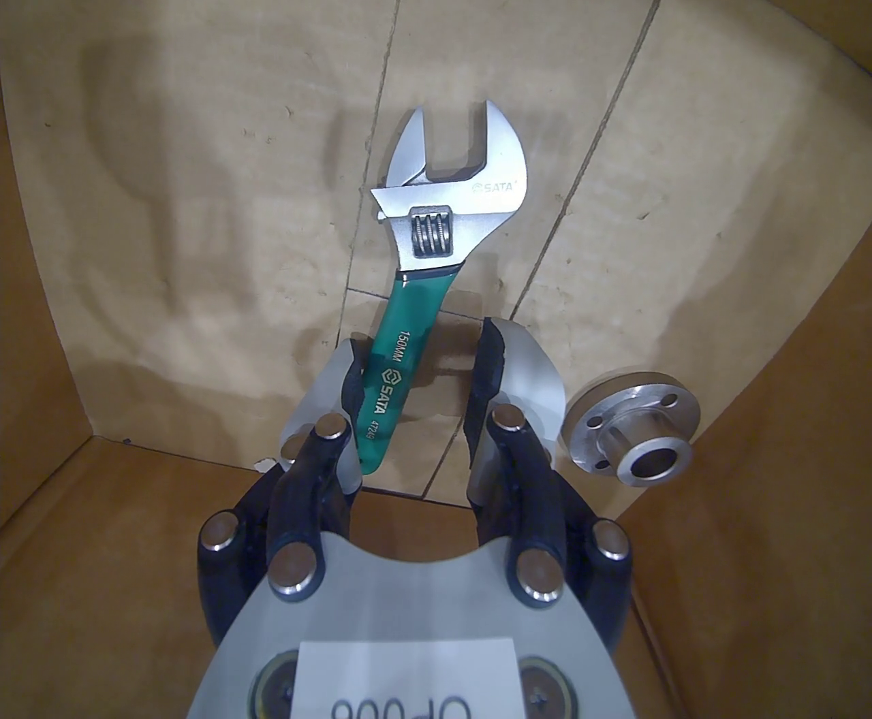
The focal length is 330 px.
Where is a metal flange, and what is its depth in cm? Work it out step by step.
Position in the image: (631, 427)
Opposite edges: (618, 478), (644, 372)
Size in pixels = √((644 - 618)² + (478 - 372)²) = 109 px
True size ≈ 4.4 cm
Depth = focal length × true size / size in pixels = 330 × 4.4 / 109 = 13.3 cm
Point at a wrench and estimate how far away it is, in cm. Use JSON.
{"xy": [437, 220], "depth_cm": 9.3}
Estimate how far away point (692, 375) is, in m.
0.128
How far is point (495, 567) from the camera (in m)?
0.059
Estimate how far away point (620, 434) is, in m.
0.126
